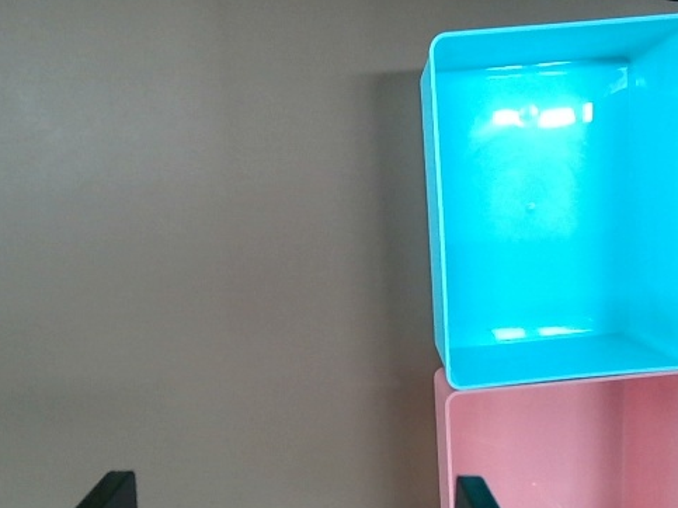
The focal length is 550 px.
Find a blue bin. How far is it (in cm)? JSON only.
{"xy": [565, 127], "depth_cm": 57.5}
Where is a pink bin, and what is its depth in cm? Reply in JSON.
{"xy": [580, 459], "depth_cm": 63.7}
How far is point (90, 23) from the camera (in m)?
0.544
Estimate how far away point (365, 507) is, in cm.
64.0
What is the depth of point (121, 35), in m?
0.547
